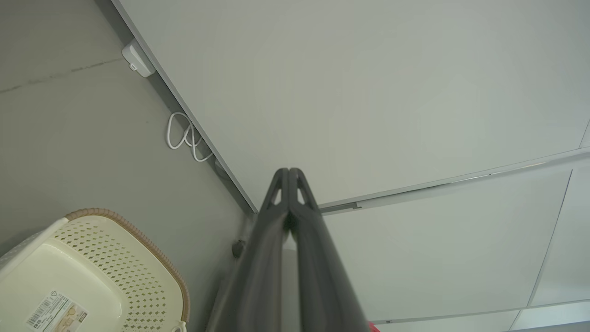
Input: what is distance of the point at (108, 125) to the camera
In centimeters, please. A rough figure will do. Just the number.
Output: 53
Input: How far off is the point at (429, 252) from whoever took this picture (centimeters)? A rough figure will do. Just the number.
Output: 102
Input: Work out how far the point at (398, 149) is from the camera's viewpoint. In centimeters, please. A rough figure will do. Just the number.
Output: 75
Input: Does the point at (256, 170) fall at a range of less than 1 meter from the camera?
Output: yes
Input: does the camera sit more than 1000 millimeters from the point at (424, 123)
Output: no
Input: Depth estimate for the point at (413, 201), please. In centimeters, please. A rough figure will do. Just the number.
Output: 87
